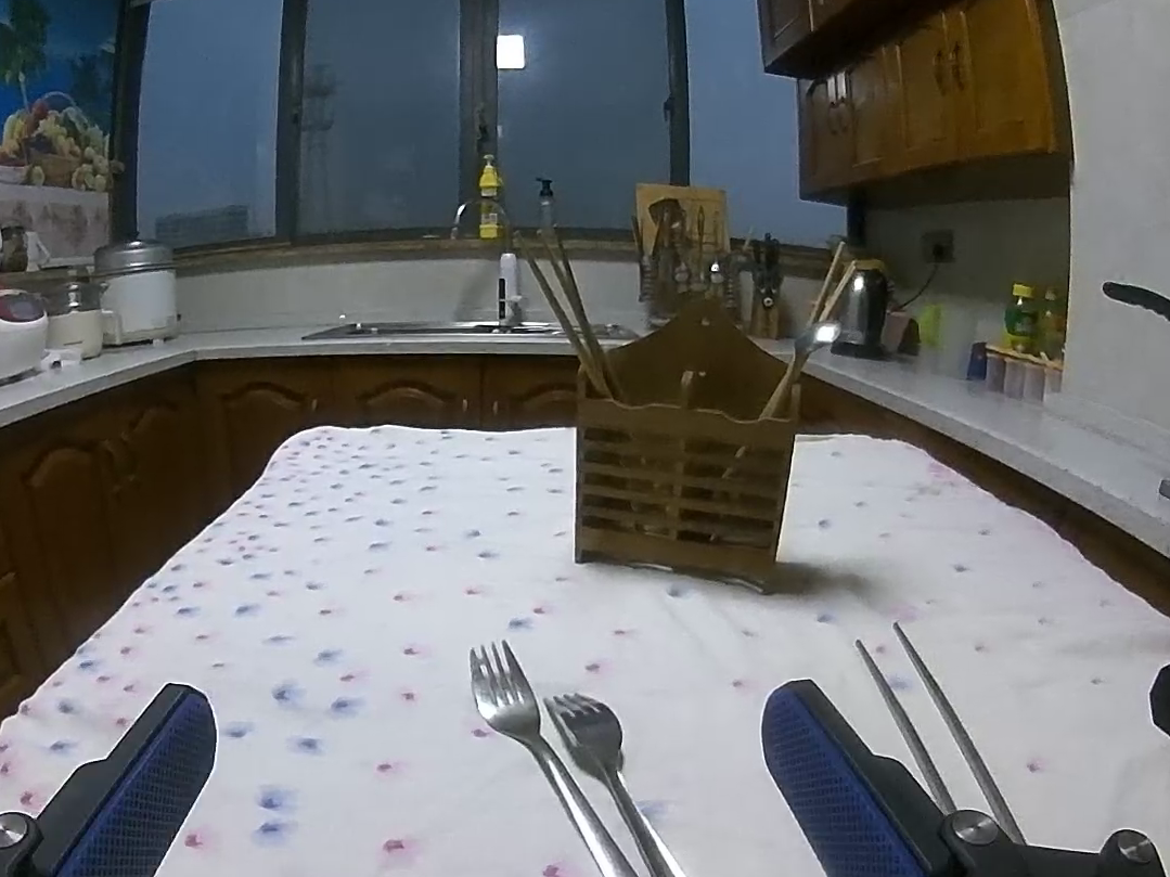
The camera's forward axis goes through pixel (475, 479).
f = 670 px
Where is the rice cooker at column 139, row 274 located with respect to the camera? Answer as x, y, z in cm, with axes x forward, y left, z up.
(160.8, 98.2, 62.1)
